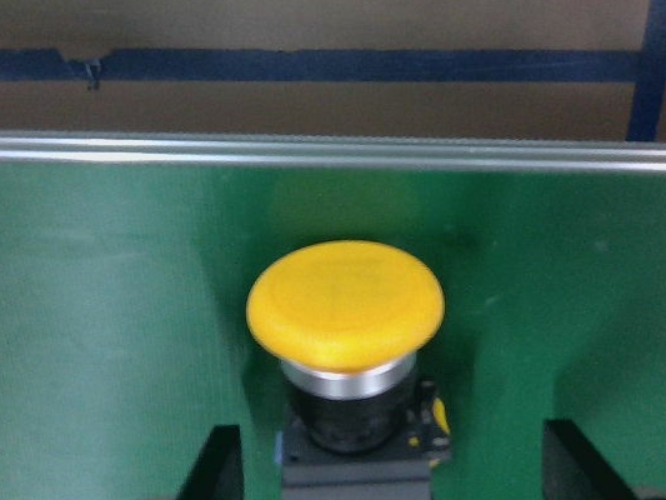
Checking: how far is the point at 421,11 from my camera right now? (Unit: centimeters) ~17.8 centimeters.
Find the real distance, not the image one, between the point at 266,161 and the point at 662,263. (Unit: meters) ~0.095 meters.
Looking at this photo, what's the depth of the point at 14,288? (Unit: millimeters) ~139 millimeters.
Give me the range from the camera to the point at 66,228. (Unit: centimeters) ~13.3 centimeters.
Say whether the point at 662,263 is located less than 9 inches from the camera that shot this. Yep.
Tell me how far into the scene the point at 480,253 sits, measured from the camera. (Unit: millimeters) ~135 millimeters.
